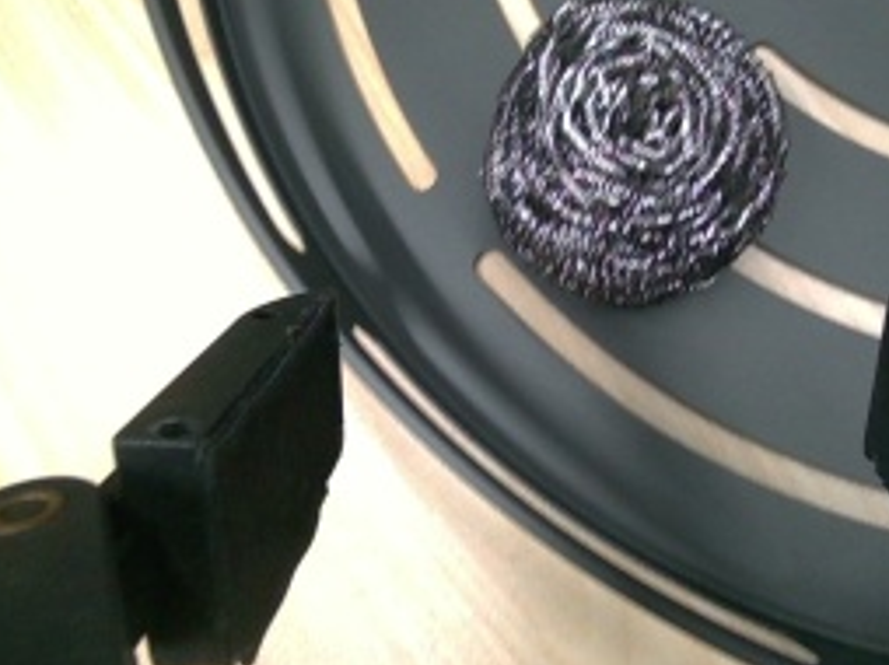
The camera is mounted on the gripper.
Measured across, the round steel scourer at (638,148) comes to 5.6 centimetres.
